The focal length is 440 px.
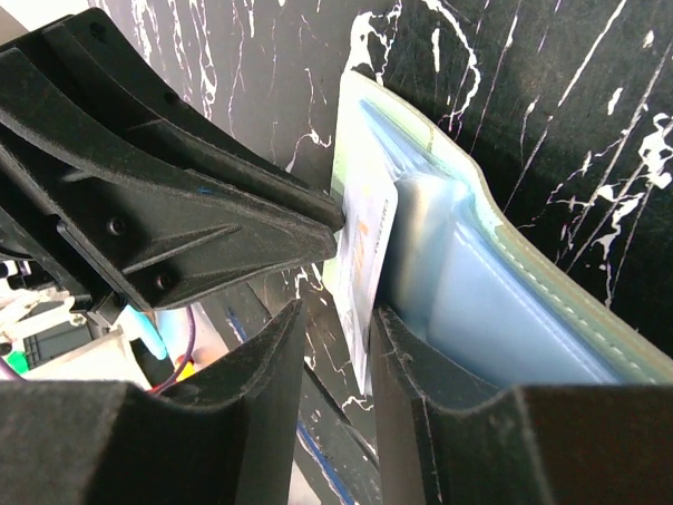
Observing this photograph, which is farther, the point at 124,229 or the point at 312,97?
the point at 312,97

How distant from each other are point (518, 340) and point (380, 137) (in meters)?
0.067

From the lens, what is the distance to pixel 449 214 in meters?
0.114

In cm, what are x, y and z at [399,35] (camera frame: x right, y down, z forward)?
(1.9, -6.7, 13.4)

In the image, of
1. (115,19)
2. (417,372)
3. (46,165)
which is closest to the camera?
(417,372)

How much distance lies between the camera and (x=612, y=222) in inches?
3.83

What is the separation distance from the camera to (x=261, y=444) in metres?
0.070

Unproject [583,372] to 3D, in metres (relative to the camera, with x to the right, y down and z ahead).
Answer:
(0.049, 0.024, 0.086)

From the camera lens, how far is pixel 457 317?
4.63 inches

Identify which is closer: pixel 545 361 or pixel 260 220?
pixel 545 361

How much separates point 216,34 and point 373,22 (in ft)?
0.459

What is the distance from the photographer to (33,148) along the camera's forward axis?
0.449 feet

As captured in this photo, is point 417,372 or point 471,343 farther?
point 471,343

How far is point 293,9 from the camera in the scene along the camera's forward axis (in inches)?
6.95

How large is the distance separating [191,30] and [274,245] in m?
0.194

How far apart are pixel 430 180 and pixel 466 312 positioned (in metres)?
0.036

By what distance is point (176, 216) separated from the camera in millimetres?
157

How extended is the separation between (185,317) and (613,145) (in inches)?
23.50

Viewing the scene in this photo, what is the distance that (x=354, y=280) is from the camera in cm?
16.0

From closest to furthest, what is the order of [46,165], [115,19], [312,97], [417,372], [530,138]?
[417,372] → [530,138] → [46,165] → [312,97] → [115,19]

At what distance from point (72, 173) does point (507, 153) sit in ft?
0.444

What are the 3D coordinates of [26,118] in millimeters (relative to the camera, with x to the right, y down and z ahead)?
(-91, -39, 127)

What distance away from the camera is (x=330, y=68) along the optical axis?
168mm
